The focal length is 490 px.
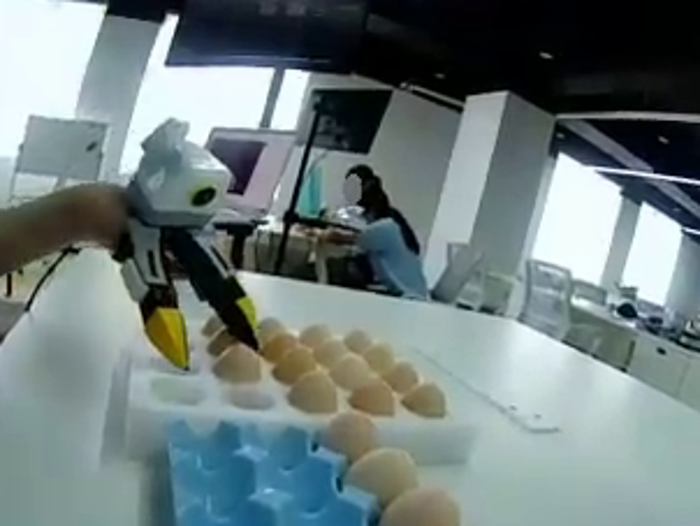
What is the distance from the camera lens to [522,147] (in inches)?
180.41

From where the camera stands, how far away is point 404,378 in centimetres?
44.8

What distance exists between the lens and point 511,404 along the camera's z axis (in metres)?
0.591

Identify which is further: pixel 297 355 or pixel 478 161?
pixel 478 161

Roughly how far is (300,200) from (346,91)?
60.3 centimetres

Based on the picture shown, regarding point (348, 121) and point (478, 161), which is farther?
point (478, 161)

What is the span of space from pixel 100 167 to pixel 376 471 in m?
4.887

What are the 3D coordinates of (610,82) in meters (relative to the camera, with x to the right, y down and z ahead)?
(2.083, -1.587, 3.437)

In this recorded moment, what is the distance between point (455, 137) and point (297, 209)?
138.35 inches

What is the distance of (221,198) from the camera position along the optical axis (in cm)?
41.2

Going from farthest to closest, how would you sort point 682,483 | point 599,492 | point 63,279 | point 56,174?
point 56,174 > point 63,279 > point 682,483 > point 599,492

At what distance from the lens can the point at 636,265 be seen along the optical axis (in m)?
5.113

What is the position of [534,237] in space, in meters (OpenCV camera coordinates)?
(2.021, -0.327, 5.147)

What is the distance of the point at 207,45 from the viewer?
1.226m

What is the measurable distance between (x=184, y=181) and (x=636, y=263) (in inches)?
232.14

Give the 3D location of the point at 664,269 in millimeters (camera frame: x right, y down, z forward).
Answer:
(3866, -58, 5174)

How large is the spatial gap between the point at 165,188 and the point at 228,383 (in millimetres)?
165

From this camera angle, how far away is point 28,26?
3.790m

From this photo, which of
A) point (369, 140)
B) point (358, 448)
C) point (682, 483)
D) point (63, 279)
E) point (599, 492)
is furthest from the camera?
point (369, 140)

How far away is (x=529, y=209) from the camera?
4.782 meters

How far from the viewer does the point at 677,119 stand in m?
3.406

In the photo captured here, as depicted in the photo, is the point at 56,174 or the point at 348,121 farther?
the point at 56,174

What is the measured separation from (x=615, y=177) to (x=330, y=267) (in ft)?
13.579
